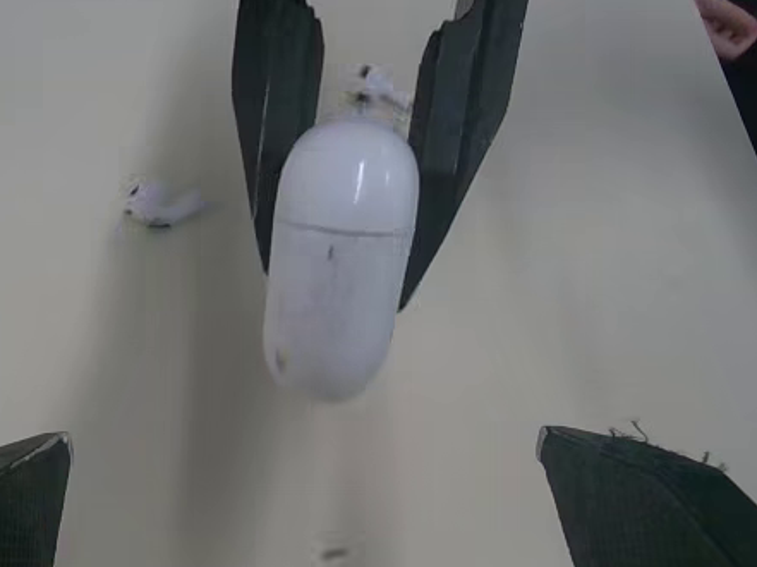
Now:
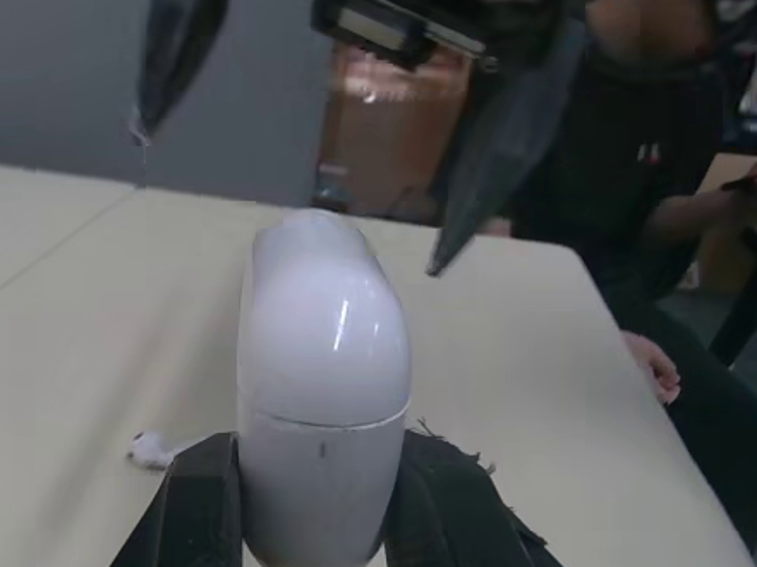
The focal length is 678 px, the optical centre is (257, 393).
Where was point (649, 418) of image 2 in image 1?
[717, 109]
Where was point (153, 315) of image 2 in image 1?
[134, 29]
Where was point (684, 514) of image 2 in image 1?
[741, 225]
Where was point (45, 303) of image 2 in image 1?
[5, 27]
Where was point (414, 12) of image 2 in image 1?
out of view
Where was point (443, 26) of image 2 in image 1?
out of view
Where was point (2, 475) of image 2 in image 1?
[0, 250]
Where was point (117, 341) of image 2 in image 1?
[97, 69]
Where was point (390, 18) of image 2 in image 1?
out of view
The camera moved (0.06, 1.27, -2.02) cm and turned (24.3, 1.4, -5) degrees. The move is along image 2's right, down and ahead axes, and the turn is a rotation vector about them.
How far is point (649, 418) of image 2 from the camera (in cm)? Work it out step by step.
Match in image 1: (717, 109)
Lens distortion: too large to triangulate
Estimated depth ≈ 35.2 cm
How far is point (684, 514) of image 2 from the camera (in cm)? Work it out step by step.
Match in image 1: (741, 225)
Lens distortion: too large to triangulate
Estimated depth ≈ 29.0 cm
